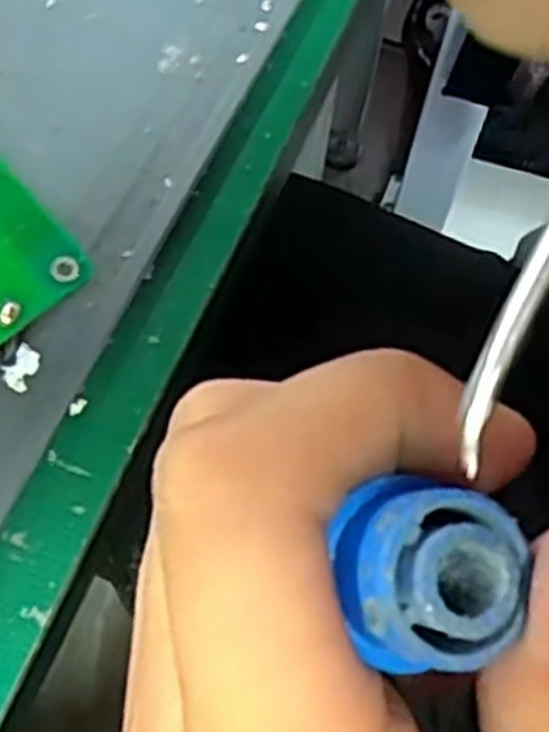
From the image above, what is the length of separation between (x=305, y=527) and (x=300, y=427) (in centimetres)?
1.0

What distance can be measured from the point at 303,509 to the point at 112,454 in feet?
0.430

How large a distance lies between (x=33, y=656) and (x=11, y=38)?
0.604 feet

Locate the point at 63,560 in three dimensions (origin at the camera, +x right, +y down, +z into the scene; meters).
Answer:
(-0.046, 0.042, 0.205)

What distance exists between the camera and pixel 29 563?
20.4cm

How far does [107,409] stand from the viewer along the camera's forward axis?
22.4cm

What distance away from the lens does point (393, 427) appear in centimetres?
10.1

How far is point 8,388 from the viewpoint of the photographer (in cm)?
22.2

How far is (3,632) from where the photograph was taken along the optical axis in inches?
7.75

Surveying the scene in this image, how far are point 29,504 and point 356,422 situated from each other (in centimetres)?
13.1

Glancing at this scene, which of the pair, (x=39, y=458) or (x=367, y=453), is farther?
(x=39, y=458)

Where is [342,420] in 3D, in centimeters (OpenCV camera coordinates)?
(0.7, 0.6, 9.9)

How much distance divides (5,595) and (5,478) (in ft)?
0.088

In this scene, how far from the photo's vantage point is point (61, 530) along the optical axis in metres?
0.208

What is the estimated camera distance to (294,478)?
0.311 feet

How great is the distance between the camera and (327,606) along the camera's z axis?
0.092 m

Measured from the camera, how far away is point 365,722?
0.306 ft

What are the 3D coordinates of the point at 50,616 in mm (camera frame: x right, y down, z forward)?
(-47, 53, 200)

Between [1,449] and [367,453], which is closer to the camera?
[367,453]

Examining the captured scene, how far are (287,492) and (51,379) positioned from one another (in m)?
0.142
